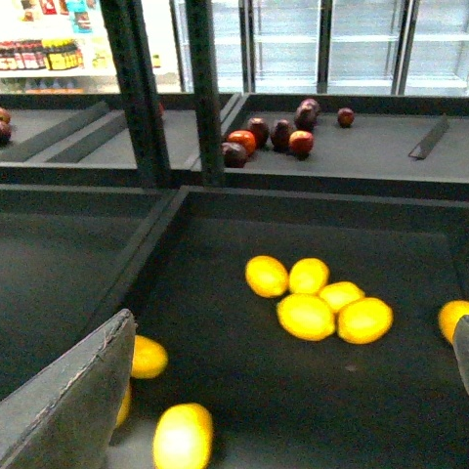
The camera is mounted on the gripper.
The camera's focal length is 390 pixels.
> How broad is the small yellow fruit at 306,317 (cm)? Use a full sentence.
The real-world width of the small yellow fruit at 306,317 is close to 8.6 centimetres.
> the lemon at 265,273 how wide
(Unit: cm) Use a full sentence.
A gripper closing on the lemon at 265,273 needs an opening of about 7.5 centimetres.
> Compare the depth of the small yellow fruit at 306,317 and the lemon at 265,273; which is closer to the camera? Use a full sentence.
Of the small yellow fruit at 306,317 and the lemon at 265,273, the camera is closer to the small yellow fruit.
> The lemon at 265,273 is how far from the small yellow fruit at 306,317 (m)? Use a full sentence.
Measured point to point, the small yellow fruit at 306,317 and the lemon at 265,273 are 0.123 metres apart.
